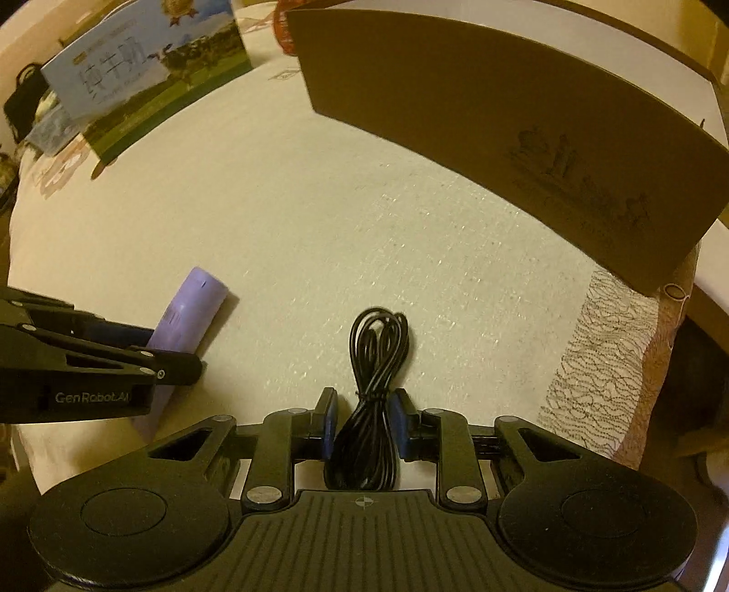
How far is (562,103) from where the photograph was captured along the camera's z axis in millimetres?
126

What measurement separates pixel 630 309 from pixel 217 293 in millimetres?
260

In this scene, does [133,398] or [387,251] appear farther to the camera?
[387,251]

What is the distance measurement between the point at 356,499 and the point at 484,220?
20.2 centimetres

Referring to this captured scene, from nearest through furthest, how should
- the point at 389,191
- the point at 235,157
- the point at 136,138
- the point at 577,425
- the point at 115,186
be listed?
the point at 577,425, the point at 389,191, the point at 235,157, the point at 115,186, the point at 136,138

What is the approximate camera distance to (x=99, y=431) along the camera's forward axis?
18.4 centimetres

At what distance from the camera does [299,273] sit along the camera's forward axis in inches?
8.41

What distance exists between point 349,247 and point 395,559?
193mm

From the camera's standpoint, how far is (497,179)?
209 mm

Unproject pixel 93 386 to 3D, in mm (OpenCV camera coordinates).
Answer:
(-105, 28, 101)

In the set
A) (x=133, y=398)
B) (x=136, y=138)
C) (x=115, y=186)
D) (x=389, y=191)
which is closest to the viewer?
(x=133, y=398)

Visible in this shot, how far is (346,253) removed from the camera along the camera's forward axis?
0.707 ft

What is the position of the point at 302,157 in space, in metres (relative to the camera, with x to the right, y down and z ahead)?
(-0.051, -0.137, 0.270)

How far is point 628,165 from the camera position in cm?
12.0

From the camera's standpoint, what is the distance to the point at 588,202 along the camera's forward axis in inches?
6.31

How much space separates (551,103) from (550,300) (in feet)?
0.37

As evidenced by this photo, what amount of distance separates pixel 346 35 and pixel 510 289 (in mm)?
216

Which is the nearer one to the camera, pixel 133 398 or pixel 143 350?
pixel 133 398

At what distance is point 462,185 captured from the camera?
0.23m

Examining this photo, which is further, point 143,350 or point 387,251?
point 387,251

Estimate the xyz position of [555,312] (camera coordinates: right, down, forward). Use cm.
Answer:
(11.3, -0.2, 17.7)

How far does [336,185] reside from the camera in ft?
0.81

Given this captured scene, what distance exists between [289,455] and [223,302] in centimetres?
16.4
